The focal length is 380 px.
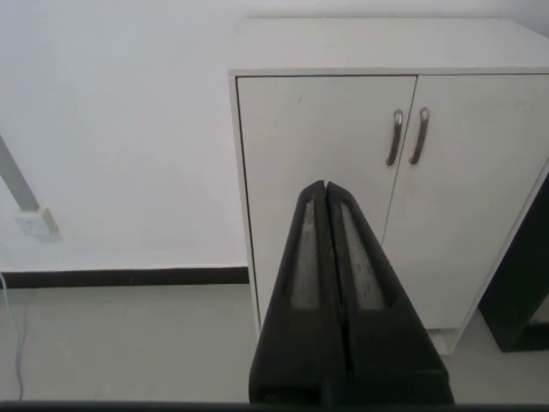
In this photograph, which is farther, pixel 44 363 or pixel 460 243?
pixel 44 363

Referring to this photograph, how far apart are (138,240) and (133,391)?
377 mm

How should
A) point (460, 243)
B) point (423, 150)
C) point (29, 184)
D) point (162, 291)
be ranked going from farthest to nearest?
1. point (162, 291)
2. point (29, 184)
3. point (460, 243)
4. point (423, 150)

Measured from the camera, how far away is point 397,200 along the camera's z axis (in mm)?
614

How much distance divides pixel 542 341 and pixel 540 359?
2.05 inches

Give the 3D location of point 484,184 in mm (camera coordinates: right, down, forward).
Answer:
(345, -35, 596)

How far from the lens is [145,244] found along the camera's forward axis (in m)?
1.047

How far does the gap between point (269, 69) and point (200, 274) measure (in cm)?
77.4

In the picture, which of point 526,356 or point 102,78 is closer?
point 102,78

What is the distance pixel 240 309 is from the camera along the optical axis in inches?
42.40

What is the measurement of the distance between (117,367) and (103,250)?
313 mm

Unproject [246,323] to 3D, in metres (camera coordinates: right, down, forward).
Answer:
(-0.076, 0.325, 1.041)

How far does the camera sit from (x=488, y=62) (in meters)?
0.485

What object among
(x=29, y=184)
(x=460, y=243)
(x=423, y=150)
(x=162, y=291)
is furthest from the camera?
(x=162, y=291)

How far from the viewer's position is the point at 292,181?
1.899ft

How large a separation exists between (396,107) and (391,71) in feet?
0.170

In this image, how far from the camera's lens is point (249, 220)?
24.40 inches

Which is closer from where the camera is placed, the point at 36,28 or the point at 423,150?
the point at 423,150

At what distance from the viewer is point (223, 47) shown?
72.0 cm

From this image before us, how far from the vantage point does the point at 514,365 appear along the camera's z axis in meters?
0.940

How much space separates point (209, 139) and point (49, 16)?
35.4 cm

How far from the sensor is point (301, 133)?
52.7 cm

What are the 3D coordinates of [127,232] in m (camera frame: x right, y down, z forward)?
(-0.389, 0.072, 1.022)
